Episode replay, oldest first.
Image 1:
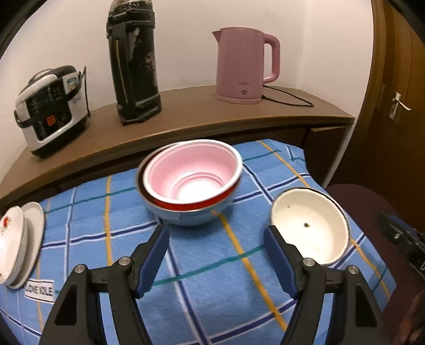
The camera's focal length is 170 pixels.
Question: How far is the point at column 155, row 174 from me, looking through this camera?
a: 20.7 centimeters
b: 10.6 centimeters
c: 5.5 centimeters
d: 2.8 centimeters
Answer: a: 20.7 centimeters

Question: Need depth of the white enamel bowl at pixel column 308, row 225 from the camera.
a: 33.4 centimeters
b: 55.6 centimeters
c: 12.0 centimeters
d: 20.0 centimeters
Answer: d: 20.0 centimeters

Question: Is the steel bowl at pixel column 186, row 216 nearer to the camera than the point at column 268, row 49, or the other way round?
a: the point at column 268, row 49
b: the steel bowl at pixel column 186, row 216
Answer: b: the steel bowl at pixel column 186, row 216

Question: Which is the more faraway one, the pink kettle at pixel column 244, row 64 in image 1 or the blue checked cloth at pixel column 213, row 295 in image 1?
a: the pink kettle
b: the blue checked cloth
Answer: a: the pink kettle

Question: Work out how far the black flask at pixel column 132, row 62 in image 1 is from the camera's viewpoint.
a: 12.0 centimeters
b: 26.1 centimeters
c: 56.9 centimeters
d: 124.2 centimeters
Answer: b: 26.1 centimeters

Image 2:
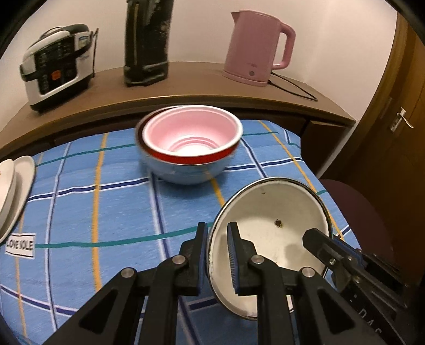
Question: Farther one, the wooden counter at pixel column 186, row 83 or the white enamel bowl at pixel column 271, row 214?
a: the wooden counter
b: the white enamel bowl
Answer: a: the wooden counter

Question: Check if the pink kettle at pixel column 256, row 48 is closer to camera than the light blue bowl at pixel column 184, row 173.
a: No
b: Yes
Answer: a: No

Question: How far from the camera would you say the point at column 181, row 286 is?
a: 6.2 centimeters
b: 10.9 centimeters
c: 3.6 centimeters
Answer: a: 6.2 centimeters

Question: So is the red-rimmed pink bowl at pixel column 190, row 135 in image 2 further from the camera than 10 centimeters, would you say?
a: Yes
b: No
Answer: a: Yes

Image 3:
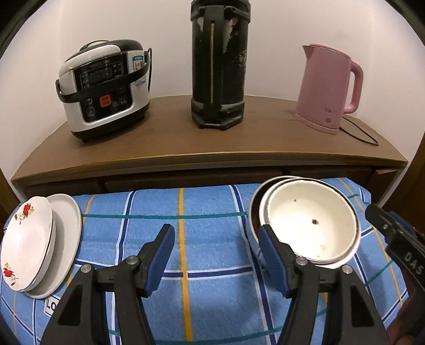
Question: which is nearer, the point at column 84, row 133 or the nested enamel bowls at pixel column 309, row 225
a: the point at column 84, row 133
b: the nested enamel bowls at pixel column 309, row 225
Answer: b: the nested enamel bowls at pixel column 309, row 225

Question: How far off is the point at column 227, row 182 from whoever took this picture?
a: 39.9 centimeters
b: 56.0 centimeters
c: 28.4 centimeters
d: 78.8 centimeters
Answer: c: 28.4 centimeters

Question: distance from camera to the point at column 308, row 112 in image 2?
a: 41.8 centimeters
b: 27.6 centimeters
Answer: a: 41.8 centimeters

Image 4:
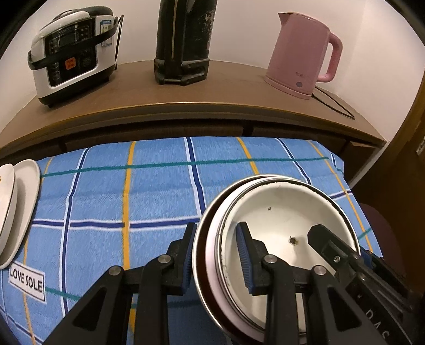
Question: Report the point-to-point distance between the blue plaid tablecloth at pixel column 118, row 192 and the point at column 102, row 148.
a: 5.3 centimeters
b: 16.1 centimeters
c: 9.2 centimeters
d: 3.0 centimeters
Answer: c: 9.2 centimeters

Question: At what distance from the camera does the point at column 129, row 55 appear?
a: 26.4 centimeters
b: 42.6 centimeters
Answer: b: 42.6 centimeters

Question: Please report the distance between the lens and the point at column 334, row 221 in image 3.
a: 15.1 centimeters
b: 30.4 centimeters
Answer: a: 15.1 centimeters

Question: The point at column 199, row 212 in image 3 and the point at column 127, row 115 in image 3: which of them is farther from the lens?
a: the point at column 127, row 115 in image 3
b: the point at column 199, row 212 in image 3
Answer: a: the point at column 127, row 115 in image 3

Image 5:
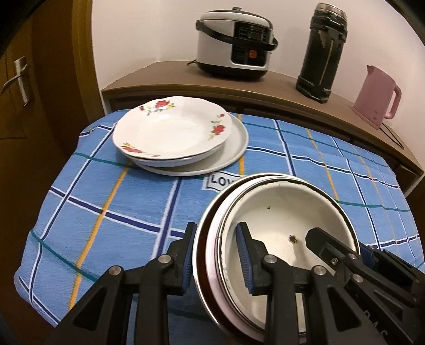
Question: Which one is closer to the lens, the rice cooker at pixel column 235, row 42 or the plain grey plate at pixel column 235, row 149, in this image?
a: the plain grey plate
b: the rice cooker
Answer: a: the plain grey plate

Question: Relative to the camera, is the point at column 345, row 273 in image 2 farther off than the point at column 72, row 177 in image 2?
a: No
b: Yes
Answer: a: No

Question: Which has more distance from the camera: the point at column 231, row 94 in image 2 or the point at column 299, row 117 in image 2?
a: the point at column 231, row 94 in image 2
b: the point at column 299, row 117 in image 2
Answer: b: the point at column 299, row 117 in image 2

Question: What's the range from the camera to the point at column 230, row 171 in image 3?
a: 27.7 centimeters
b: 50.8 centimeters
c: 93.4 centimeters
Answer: a: 27.7 centimeters

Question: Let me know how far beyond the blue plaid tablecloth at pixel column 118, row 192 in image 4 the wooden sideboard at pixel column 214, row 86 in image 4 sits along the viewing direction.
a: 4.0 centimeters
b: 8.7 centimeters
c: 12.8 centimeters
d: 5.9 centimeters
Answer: c: 12.8 centimeters

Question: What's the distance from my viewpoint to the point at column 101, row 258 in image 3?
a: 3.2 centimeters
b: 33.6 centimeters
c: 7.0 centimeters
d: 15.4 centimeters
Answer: d: 15.4 centimeters

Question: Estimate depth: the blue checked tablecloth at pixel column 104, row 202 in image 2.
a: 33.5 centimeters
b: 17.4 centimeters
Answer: b: 17.4 centimeters

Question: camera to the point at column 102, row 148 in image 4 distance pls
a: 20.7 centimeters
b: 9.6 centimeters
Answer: a: 20.7 centimeters

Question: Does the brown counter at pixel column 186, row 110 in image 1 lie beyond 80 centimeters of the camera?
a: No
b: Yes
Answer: a: No

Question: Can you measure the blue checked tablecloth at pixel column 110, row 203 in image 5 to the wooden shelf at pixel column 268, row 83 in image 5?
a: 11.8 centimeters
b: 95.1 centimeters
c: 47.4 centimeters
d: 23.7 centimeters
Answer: c: 47.4 centimeters

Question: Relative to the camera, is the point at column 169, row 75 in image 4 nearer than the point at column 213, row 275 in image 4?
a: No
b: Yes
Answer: a: No

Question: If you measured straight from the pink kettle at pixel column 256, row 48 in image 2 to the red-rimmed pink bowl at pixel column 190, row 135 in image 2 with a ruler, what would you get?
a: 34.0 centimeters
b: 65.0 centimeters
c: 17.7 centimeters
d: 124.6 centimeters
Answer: a: 34.0 centimeters

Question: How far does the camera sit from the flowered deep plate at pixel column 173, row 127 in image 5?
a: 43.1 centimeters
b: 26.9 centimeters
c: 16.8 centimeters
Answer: b: 26.9 centimeters

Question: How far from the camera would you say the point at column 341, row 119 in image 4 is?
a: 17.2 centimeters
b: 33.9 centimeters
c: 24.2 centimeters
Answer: b: 33.9 centimeters

